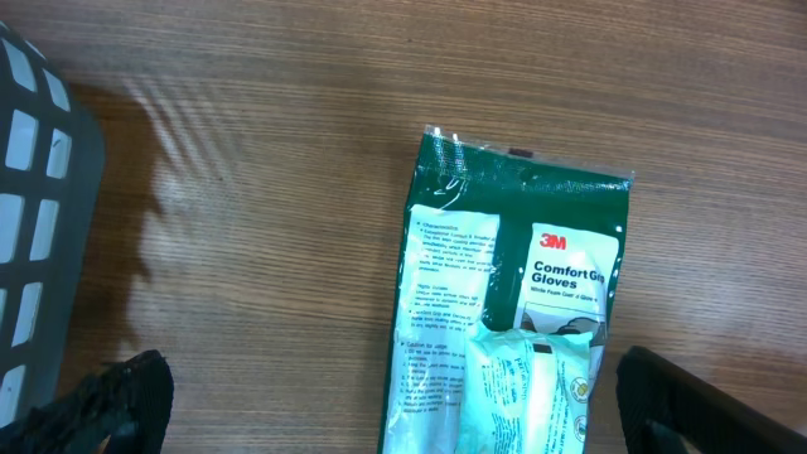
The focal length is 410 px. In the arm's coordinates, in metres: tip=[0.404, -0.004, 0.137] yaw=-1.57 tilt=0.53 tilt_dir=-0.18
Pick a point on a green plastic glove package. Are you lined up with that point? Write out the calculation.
Green plastic glove package: at (517, 218)
Spot straight below the gripper: (377, 301)
Offset right in the picture ≈ 0.079 m
Offset up in the picture ≈ 0.049 m
Picture right, in the arm's axes = (cos(yaw), sin(yaw)) = (cos(-1.57), sin(-1.57)) = (0.001, -1.000)
Picture up, in the arm's axes = (-sin(yaw), cos(yaw)) = (1.000, 0.001)
Move = offset right * picture right + offset up * picture up = 0.079 * (0.001, -1.000) + 0.049 * (1.000, 0.001) = (0.049, -0.079) m
Target = tip + move = (0.404, -0.004) + (0.049, -0.079) = (0.453, -0.083) m
Length of the move = sqrt(0.049^2 + (-0.079)^2) = 0.093 m
Lined up (within 0.02 m)? 0.093 >= 0.02, so no
